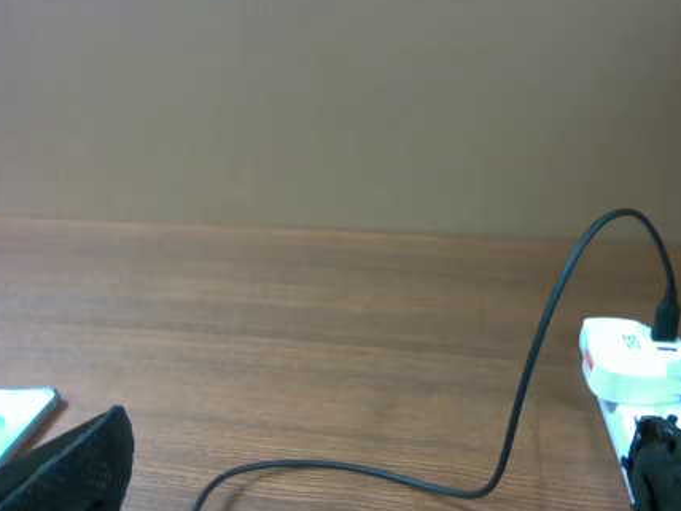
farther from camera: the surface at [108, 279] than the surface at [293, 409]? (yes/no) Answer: Yes.
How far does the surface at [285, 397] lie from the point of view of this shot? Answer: It's 0.383 meters away.
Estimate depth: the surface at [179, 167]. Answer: Around 0.660 meters.
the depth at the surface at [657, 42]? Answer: Looks like 0.500 meters.
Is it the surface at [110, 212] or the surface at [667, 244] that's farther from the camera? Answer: The surface at [110, 212], by depth.
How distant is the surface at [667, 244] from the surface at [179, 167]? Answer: I get 0.605 meters.
